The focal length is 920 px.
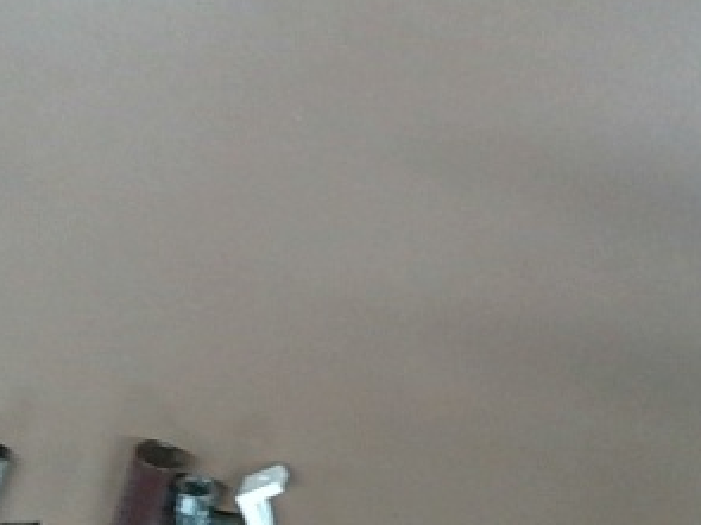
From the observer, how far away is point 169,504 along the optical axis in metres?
0.558

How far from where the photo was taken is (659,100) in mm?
505

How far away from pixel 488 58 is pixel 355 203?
0.109 metres

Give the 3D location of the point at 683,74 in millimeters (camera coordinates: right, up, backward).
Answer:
(184, 104, -501)

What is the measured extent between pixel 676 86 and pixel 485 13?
11.4cm

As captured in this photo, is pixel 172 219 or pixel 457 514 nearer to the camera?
pixel 172 219

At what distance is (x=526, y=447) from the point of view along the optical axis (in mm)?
557

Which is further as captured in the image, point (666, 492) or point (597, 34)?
point (666, 492)

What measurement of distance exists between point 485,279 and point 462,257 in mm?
19

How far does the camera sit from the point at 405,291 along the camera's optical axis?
534mm

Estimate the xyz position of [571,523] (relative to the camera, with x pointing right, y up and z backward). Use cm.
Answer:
(13.7, -16.1, -57.0)

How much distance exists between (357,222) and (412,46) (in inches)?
4.04

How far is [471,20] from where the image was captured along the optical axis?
0.496 m

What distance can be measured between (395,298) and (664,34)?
0.210m

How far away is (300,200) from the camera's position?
522 millimetres

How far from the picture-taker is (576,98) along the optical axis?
19.90 inches

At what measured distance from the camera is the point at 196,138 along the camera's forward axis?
0.514m

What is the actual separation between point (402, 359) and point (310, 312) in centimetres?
6.1

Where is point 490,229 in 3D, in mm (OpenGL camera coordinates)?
(80, 19, -524)

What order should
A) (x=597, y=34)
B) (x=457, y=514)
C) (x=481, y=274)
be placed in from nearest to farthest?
(x=597, y=34)
(x=481, y=274)
(x=457, y=514)

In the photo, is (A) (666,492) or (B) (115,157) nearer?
(B) (115,157)

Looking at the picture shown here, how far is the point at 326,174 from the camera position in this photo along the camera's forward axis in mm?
518

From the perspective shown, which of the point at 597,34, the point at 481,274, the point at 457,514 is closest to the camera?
the point at 597,34
